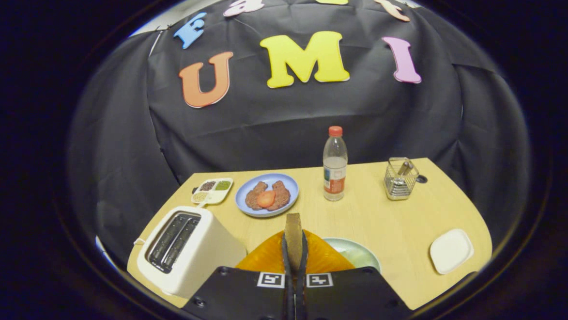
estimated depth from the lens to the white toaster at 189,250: 6 inches
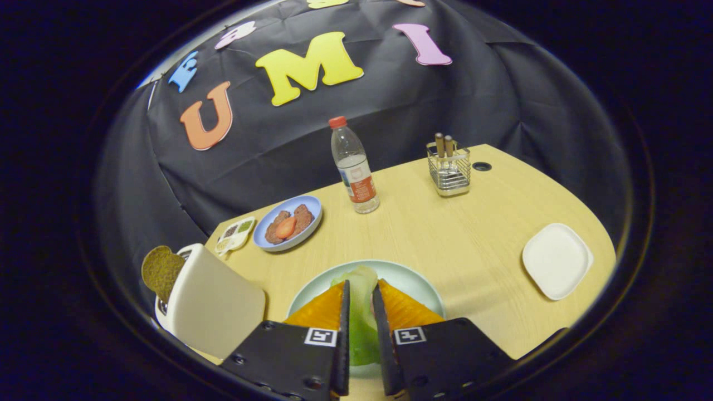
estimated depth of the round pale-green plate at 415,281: 8 inches
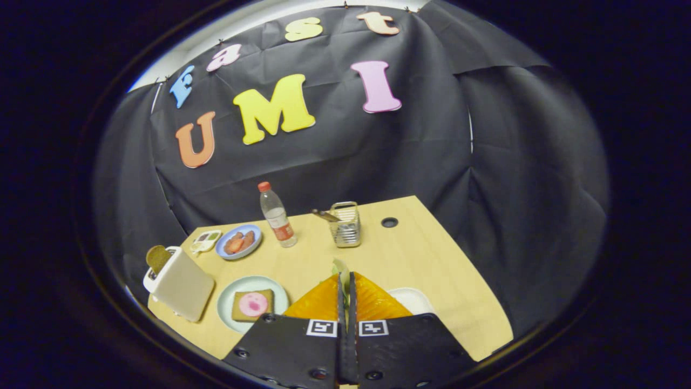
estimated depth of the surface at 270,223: 18 inches
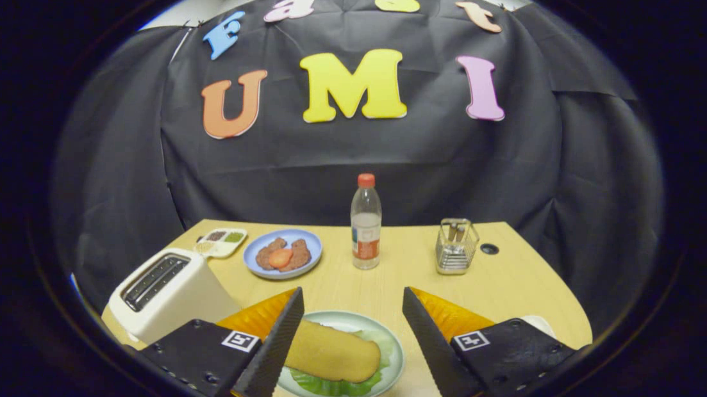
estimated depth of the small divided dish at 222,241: 21 inches
